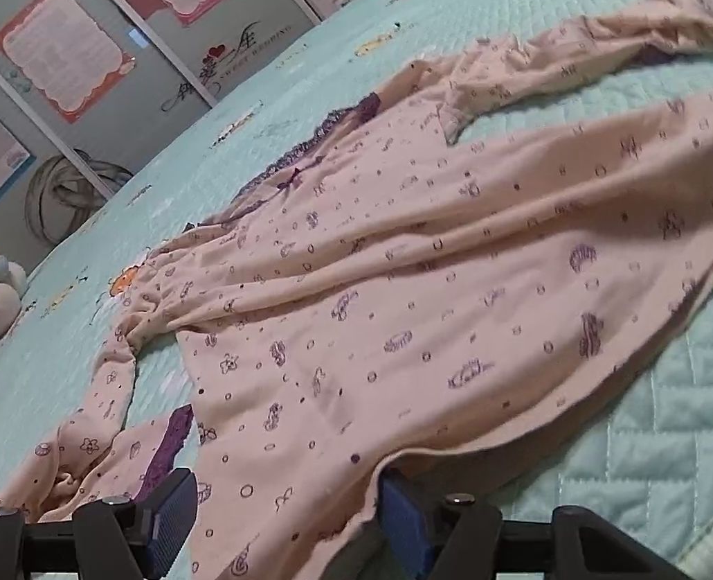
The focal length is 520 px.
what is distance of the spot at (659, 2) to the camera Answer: ~277 mm
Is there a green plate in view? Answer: no
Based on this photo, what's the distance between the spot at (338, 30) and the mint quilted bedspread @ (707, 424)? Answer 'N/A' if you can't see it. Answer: ~1288 mm
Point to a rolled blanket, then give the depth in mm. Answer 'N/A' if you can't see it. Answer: N/A
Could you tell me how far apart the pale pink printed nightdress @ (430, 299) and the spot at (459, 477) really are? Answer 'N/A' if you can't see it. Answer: ~91 mm
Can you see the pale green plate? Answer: no
